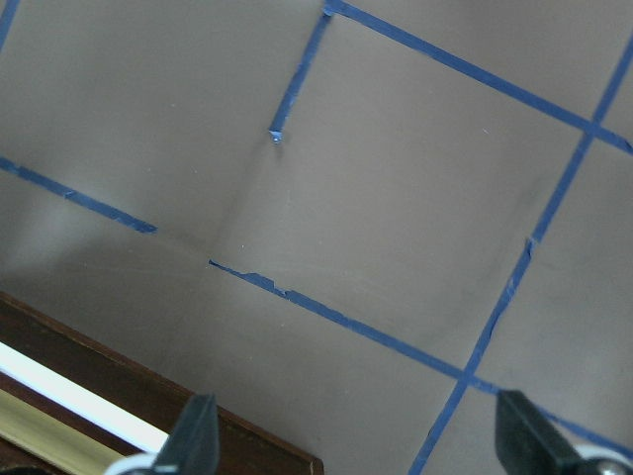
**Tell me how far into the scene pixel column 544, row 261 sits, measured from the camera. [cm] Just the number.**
39.9

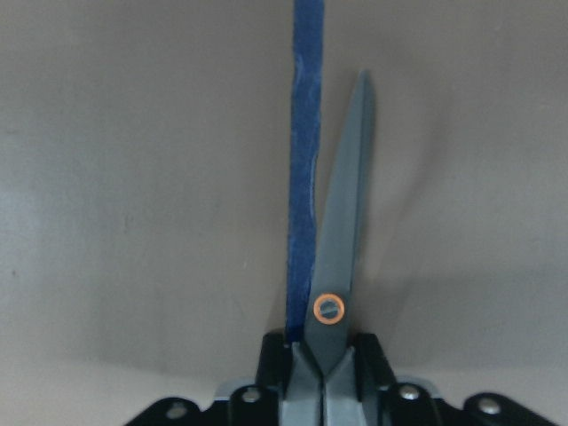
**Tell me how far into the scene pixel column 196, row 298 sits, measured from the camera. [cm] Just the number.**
15.0

